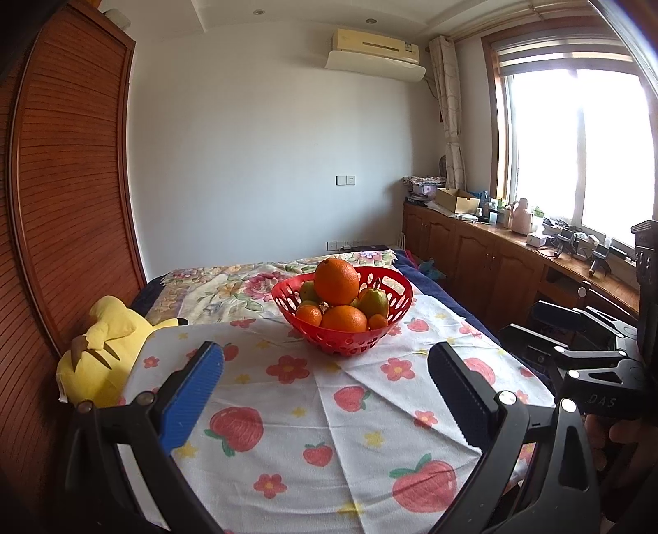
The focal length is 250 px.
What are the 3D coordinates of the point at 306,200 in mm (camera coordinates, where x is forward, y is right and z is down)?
(2127, -183, -628)

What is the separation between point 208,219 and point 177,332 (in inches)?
70.01

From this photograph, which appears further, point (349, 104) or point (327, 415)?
point (349, 104)

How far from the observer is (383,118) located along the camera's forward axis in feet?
6.41

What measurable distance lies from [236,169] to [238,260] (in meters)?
0.81

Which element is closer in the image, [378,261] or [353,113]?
[378,261]

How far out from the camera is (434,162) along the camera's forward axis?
7.273 feet

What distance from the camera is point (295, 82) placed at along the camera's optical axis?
1669 mm

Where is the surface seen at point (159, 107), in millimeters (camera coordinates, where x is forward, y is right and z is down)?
(1440, -1426, -1411)

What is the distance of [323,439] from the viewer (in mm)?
267

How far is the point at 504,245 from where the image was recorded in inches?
48.02

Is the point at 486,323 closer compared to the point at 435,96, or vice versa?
the point at 486,323

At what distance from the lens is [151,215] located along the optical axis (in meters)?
1.82

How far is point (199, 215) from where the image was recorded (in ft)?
6.39

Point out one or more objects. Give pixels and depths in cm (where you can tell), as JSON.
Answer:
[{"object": "yellow plush toy", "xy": [103, 341]}, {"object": "large orange", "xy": [336, 281], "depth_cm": 42.0}, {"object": "small mandarin", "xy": [309, 315]}, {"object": "red perforated basket", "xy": [350, 345], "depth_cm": 36.8}, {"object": "wooden wardrobe", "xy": [62, 206]}, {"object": "green pear", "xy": [374, 302], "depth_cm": 43.2}]

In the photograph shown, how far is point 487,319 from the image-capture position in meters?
1.42

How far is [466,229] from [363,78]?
5.228 feet

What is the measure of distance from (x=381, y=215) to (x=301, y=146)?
978 mm
